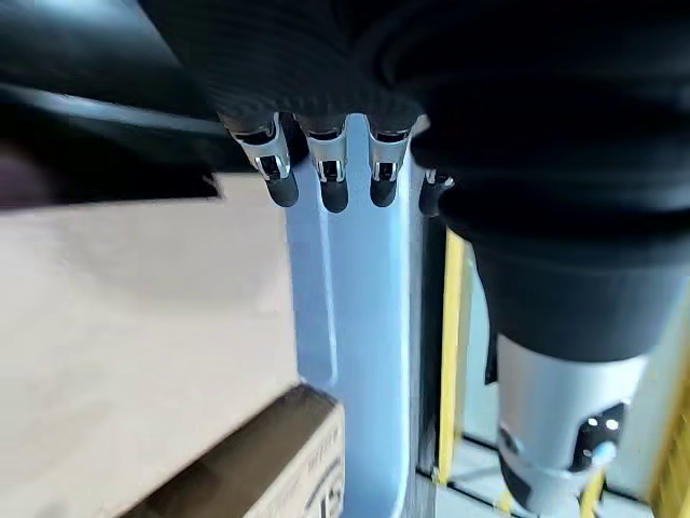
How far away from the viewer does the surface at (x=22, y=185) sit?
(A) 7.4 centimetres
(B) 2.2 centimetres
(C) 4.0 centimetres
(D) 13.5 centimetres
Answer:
(D) 13.5 centimetres
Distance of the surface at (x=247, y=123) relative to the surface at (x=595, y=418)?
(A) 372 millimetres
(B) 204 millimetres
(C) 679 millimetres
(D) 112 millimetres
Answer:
(D) 112 millimetres
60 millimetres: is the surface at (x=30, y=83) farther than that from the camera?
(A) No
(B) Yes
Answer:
(B) Yes
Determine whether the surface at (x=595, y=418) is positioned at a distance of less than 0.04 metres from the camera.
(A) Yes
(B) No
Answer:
(B) No
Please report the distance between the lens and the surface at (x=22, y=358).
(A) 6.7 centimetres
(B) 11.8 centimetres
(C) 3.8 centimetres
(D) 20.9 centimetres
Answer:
(B) 11.8 centimetres
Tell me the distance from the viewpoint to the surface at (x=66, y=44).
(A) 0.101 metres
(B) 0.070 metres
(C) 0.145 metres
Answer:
(C) 0.145 metres
